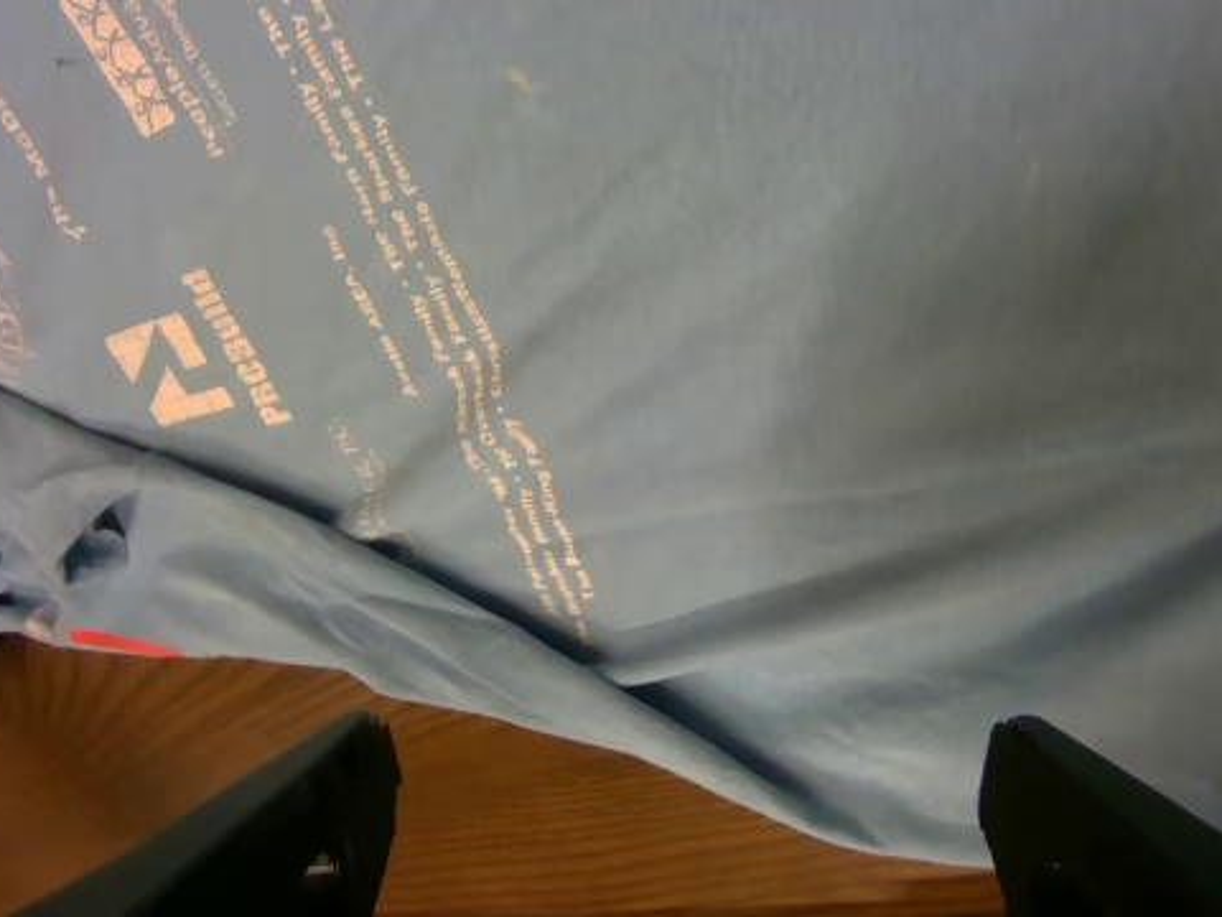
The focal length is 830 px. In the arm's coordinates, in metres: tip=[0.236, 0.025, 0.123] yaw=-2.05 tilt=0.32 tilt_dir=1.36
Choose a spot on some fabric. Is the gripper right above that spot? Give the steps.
Fabric: pixel (772, 385)
Spot straight below the gripper: (856, 344)
Gap right in the image ≈ -0.020 m
Gap up in the image ≈ -0.015 m
Image right, in the arm's axes = (cos(yaw), sin(yaw)) = (cos(-2.05), sin(-2.05)) = (-0.461, -0.887)
Image up, in the arm's axes = (-sin(yaw), cos(yaw)) = (0.887, -0.461)
Move = gap right * image right + gap up * image up = -0.020 * (-0.461, -0.887) + (-0.015) * (0.887, -0.461) = (-0.004, 0.025) m
Goal = tip + move = (0.236, 0.025) + (-0.004, 0.025) = (0.232, 0.050) m
Distance to move = sqrt((-0.004)^2 + 0.025^2) = 0.025 m
Lined up (within 0.02 m)? 0.025 >= 0.02, so no
